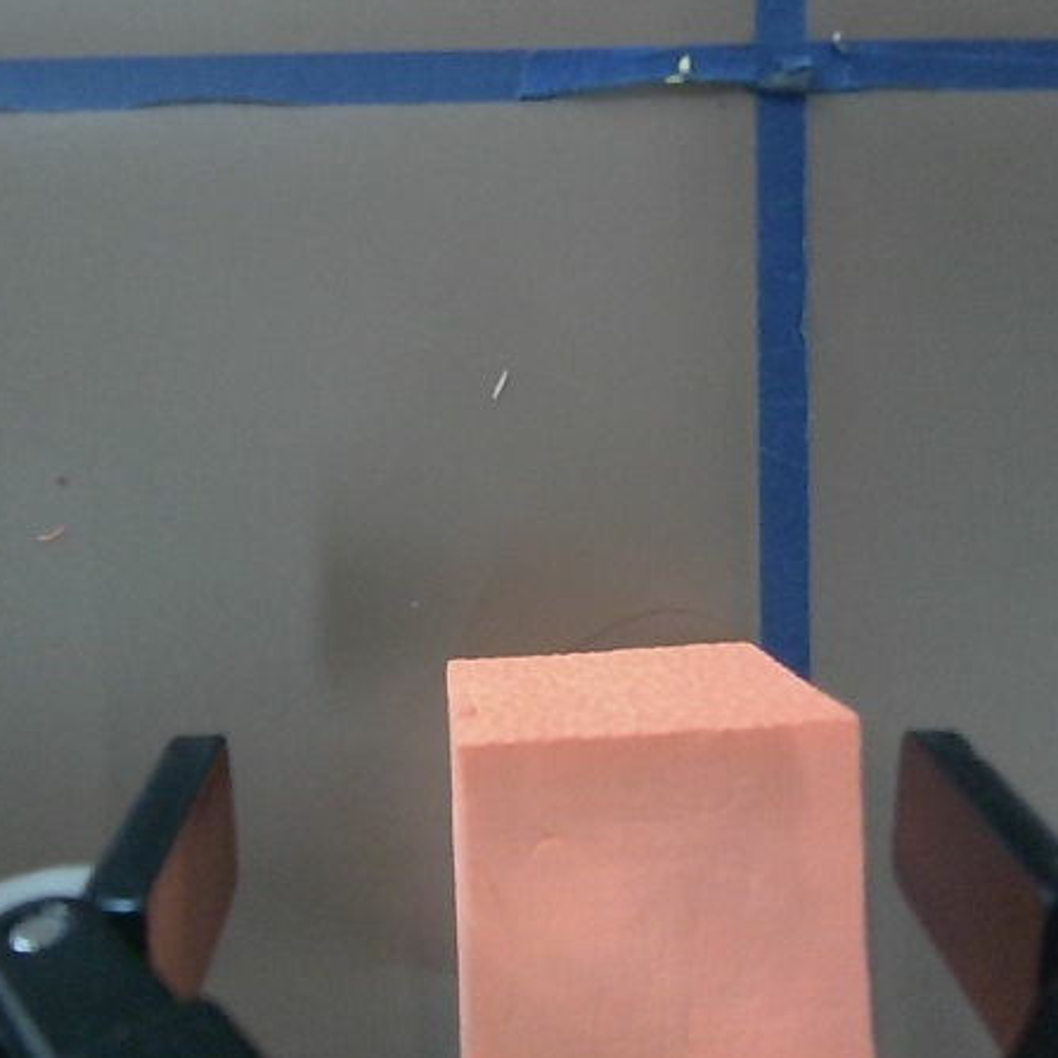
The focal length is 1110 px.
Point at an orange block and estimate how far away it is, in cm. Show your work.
Position in the image: (659, 801)
Edges: (457, 871), (859, 855)
Size in the image = √((859 − 457)² + (871 − 855)²) = 402 px
Actual size ≈ 5.7 cm
Distance from the camera = focal length × actual size / size in the image = 1110 × 5.7 / 402 = 15.7 cm
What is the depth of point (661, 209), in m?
0.210
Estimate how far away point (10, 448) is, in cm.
20.6
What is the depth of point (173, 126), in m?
0.205
